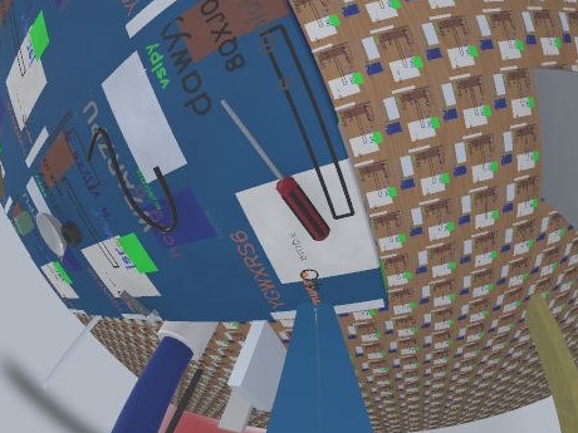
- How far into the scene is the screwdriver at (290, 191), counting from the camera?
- 21.0 cm
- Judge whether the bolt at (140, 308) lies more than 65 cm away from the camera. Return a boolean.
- false
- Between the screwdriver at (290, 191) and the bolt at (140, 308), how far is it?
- 35.0 cm
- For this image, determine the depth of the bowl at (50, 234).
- 37.3 cm
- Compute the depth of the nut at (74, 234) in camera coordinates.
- 33.7 cm
